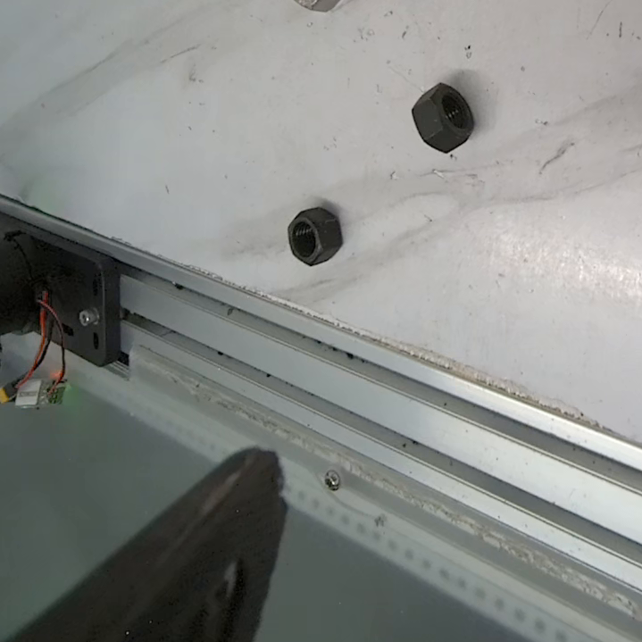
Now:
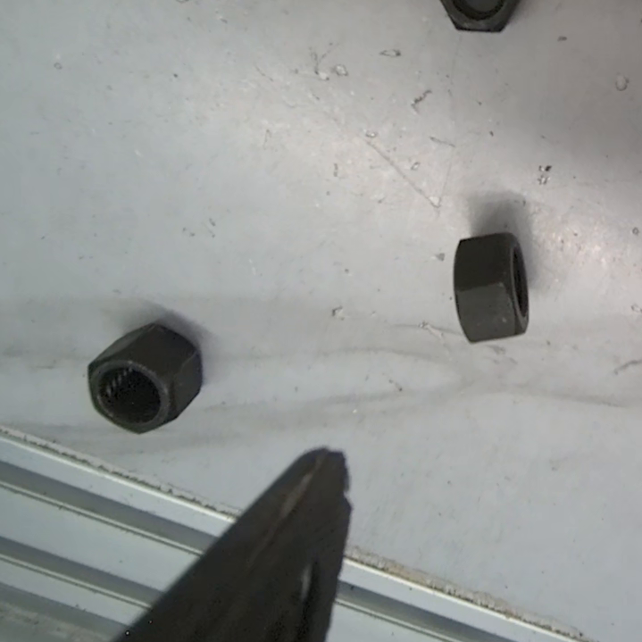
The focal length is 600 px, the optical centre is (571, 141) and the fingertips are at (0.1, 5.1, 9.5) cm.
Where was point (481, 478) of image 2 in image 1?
[486, 278]
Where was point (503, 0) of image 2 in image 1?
out of view
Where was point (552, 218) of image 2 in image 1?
[478, 77]
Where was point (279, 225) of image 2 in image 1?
[360, 130]
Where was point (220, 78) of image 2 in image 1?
[327, 58]
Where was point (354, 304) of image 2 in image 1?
[399, 167]
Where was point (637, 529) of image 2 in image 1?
[591, 303]
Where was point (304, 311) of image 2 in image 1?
[379, 179]
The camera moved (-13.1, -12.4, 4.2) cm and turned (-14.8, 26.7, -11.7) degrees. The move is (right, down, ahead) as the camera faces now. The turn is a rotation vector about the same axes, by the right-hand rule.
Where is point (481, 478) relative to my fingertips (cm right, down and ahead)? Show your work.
In image 1: (486, 278)
Lens distortion: small
With the camera's turn undone = (486, 278) rotated by (14.8, -26.7, 11.7) degrees = (145, 74)
Parallax in y = 74 - 478 = -404 px
Pixels from centre = 74 - 141 = -67 px
Depth = (focal length * move down - pixels from centre * move ahead) / parallax = (600 * (-12.4) - (-67) * 4.2) / (-404) = (-7440 - (-281.4)) / (-404) = -7158.6 / (-404) = 17.7 cm
Right of the camera ≈ -2.6 cm
Down from the camera ≈ 9.3 cm
Offset = (right, down, depth) - fingertips = (-2.6, 9.3, 17.7) - (0.1, 5.1, 9.5) = (-2.7, 4.2, 8.2) cm
Between the fingers? no
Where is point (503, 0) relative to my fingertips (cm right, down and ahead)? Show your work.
In image 1: out of view, so can't triangulate
Depth ≈ 13.4 cm
Right of the camera ≈ -1.5 cm
Down from the camera ≈ -2.9 cm
Offset = (right, down, depth) - fingertips = (-1.5, -2.9, 13.4) - (0.1, 5.1, 9.5) = (-1.6, -8.0, 3.9) cm
Between the fingers? no
